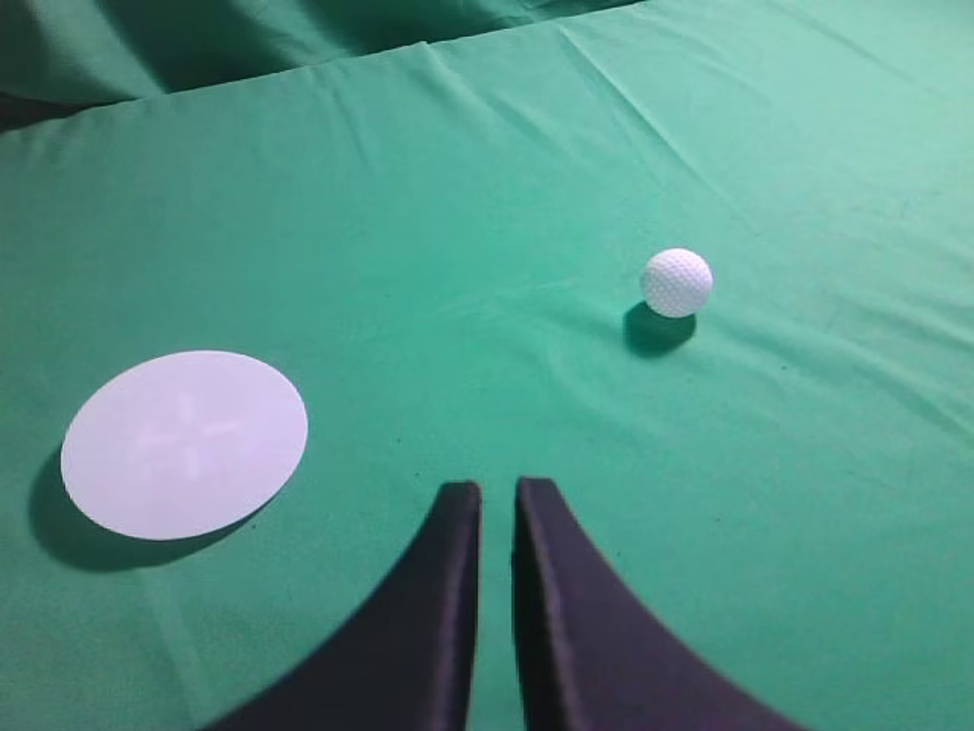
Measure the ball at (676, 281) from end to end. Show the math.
True span ≈ 4.0 cm
Endpoints: (665, 316), (687, 249)
Span in the image = sqrt((687 - 665)^2 + (316 - 249)^2) = 71 px
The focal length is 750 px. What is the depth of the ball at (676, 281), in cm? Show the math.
Depth = focal length * true span / span in the image = 750 * 4.0 / 71 = 42.3 cm
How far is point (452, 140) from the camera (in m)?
0.593
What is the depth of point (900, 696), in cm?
29.7
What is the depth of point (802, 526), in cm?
34.9
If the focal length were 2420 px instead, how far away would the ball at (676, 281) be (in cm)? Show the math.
Depth = focal length * true span / span in the image = 2420 * 4.0 / 71 = 136.3 cm
